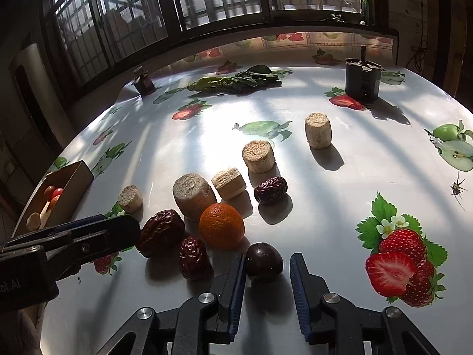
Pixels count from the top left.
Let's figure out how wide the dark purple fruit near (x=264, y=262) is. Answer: 2.1 cm
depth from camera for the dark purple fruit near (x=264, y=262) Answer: 11.0 cm
